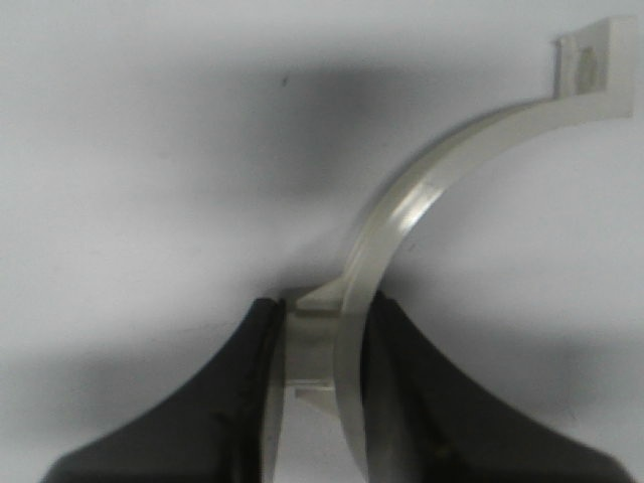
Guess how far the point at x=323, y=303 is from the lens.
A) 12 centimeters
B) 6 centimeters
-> A) 12 centimeters
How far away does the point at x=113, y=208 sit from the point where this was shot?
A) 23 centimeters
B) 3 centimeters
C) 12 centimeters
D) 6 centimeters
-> C) 12 centimeters
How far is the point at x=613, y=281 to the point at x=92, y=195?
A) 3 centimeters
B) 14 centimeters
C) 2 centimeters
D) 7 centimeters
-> B) 14 centimeters
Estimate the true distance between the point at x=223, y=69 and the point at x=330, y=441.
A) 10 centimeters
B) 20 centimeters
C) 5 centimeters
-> A) 10 centimeters
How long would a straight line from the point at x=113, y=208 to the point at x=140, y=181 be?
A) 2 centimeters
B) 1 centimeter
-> B) 1 centimeter
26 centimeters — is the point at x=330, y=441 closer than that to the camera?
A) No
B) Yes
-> B) Yes
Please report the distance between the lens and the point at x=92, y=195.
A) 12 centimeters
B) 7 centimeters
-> A) 12 centimeters
